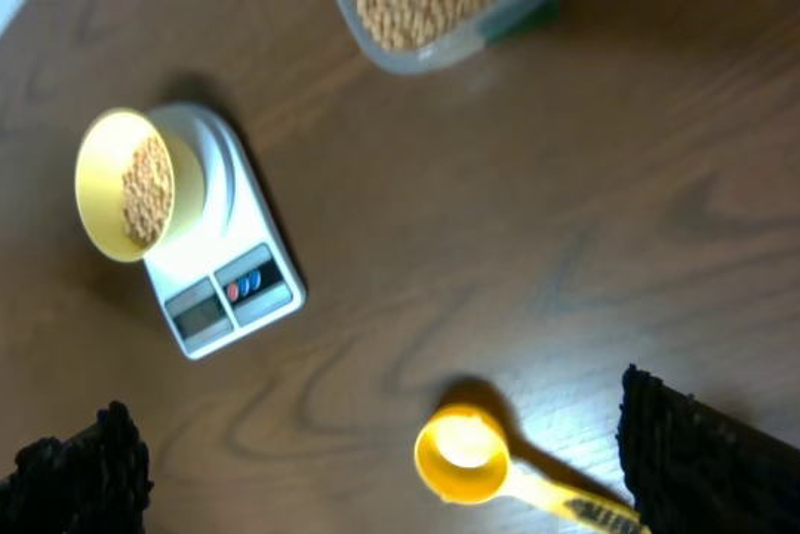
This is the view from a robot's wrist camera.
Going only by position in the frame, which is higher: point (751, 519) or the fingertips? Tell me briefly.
The fingertips are higher in the frame.
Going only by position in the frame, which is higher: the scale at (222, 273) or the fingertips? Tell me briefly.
The scale at (222, 273) is higher in the frame.
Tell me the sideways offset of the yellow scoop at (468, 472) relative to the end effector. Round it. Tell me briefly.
Something like 7 cm to the right.
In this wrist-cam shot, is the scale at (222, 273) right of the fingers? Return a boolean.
False
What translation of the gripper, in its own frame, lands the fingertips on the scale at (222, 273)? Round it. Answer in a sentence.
It's 13 cm to the left, 11 cm down and 31 cm forward in the gripper's frame.
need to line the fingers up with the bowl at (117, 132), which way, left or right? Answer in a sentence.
I'm going with left.
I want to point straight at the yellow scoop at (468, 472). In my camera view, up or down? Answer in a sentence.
Move the hand down.
